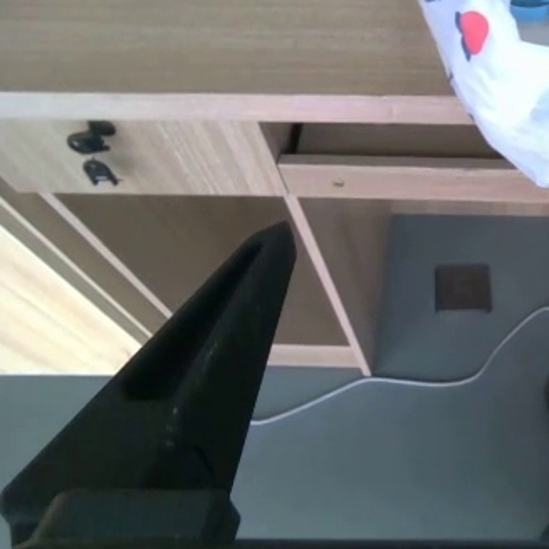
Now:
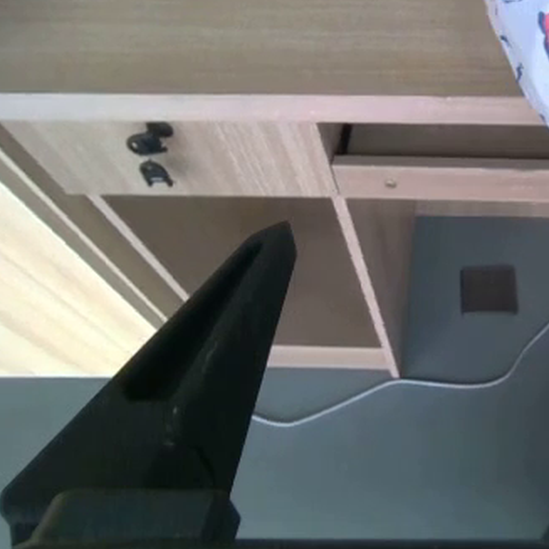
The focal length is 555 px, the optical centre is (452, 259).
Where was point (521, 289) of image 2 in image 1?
[495, 288]
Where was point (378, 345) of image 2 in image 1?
[346, 343]
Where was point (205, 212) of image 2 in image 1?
[171, 210]
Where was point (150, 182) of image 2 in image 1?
[95, 180]
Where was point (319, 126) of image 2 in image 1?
[261, 125]
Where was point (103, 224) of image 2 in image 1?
[58, 222]
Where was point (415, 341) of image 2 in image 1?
[388, 339]
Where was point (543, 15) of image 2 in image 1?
[459, 15]
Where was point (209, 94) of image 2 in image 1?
[145, 93]
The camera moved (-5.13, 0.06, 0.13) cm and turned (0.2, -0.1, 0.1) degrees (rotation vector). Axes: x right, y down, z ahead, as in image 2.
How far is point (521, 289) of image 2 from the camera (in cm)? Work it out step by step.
Same point in image 1: (495, 288)
Lens distortion: small
Corrected for the turn = (495, 288) rotated by (-0.2, 0.1, -0.1) degrees = (496, 290)
Disparity in x = 496 - 521 = -25 px
Pixels from centre = 496 - 452 = 44 px
Depth = (focal length * move right - pixels from centre * move ahead) / disparity = (555 * (-5.13) - 44 * 0.13) / (-25) = (-2847.15 - 5.72) / (-25) = -2852.87 / (-25) = 114.1 cm
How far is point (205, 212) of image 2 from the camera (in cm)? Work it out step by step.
Same point in image 1: (171, 210)
Lens distortion: small
Corrected for the turn = (171, 210) rotated by (-0.2, 0.1, -0.1) degrees = (172, 212)
Disparity in x = 172 - 205 = -33 px
Pixels from centre = 172 - 452 = -280 px
Depth = (focal length * move right - pixels from centre * move ahead) / disparity = (555 * (-5.13) - (-280) * 0.13) / (-33) = (-2847.15 - (-36.4)) / (-33) = -2810.75 / (-33) = 85.2 cm
